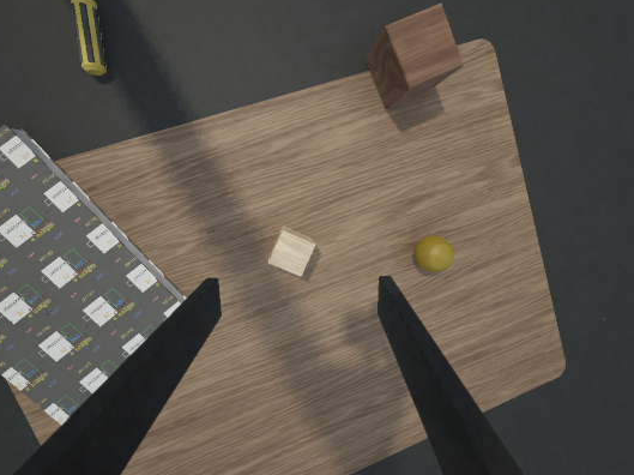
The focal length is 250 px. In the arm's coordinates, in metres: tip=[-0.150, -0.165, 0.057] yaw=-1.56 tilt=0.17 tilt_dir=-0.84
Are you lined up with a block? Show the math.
Block: pixel (291, 251)
Where the gripper would land: (292, 251)
Error right in the picture ≈ -0.001 m
Error up in the picture ≈ 0.001 m
Picture right, in the arm's axes = (cos(yaw), sin(yaw)) = (cos(-1.56), sin(-1.56)) = (0.011, -1.000)
Picture up, in the arm's axes = (-sin(yaw), cos(yaw)) = (1.000, 0.011)
Move = error right × picture right + error up × picture up = -0.001 × (0.011, -1.000) + 0.001 × (1.000, 0.011) = (0.001, 0.001) m
Goal = tip + move = (-0.150, -0.165) + (0.001, 0.001) = (-0.149, -0.164) m
Length of the move = √(0.001² + 0.001²) = 0.001 m
Lined up (within 0.02 m)? 0.001 < 0.02, so yes
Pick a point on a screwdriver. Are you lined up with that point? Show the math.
Screwdriver: pixel (86, 23)
Where the gripper would land: (292, 251)
Error right in the picture ≈ -0.174 m
Error up in the picture ≈ 0.205 m
Picture right, in the arm's axes = (cos(yaw), sin(yaw)) = (cos(-1.56), sin(-1.56)) = (0.011, -1.000)
Picture up, in the arm's axes = (-sin(yaw), cos(yaw)) = (1.000, 0.011)
Move = error right × picture right + error up × picture up = -0.174 × (0.011, -1.000) + 0.205 × (1.000, 0.011) = (0.203, 0.176) m
Goal = tip + move = (-0.150, -0.165) + (0.203, 0.176) = (0.053, 0.011) m
Length of the move = √(0.203² + 0.176²) = 0.269 m
Lined up (within 0.02 m)? 0.269 ≥ 0.02, so no
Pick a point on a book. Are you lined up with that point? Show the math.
Book: pixel (59, 280)
Where the gripper would land: (292, 251)
Error right in the picture ≈ -0.214 m
Error up in the picture ≈ -0.022 m
Picture right, in the arm's axes = (cos(yaw), sin(yaw)) = (cos(-1.56), sin(-1.56)) = (0.011, -1.000)
Picture up, in the arm's axes = (-sin(yaw), cos(yaw)) = (1.000, 0.011)
Move = error right × picture right + error up × picture up = -0.214 × (0.011, -1.000) + (-0.022) × (1.000, 0.011) = (-0.024, 0.214) m
Goal = tip + move = (-0.150, -0.165) + (-0.024, 0.214) = (-0.174, 0.049) m
Length of the move = √((-0.024)² + 0.214²) = 0.215 m
Lined up (within 0.02 m)? 0.215 ≥ 0.02, so no
